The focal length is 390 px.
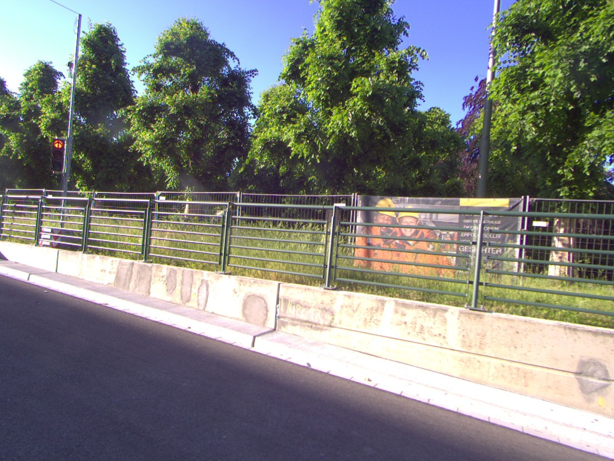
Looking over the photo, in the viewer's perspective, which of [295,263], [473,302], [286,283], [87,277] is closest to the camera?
[473,302]

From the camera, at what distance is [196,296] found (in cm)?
676

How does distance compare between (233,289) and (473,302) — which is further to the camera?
(233,289)

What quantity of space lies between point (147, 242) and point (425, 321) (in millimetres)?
5435

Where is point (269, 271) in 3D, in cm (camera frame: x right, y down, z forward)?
(-62, 64, 630)

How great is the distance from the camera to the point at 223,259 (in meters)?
7.01

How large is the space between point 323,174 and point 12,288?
10.6 m

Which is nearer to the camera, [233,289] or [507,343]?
[507,343]

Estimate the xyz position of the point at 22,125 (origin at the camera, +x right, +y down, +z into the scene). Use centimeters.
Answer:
(-1815, -642, 2391)

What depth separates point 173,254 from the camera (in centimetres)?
884

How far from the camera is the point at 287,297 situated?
5.97 m

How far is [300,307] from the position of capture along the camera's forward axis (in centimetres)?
584

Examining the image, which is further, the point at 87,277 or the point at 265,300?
the point at 87,277

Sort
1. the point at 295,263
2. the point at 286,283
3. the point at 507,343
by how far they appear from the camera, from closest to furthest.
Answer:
the point at 507,343, the point at 286,283, the point at 295,263

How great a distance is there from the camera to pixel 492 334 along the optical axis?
4.76 meters

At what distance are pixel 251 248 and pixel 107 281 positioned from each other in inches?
127

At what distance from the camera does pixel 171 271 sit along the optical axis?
7044 millimetres

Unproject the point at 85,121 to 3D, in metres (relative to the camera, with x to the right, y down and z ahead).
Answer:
(-11.71, -5.51, 20.01)

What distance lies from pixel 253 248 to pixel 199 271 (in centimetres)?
105

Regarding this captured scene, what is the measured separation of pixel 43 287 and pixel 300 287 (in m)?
5.65

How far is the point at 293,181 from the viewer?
22.5 metres

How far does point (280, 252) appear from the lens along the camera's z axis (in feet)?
20.5

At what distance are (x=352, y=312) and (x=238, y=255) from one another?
269 cm
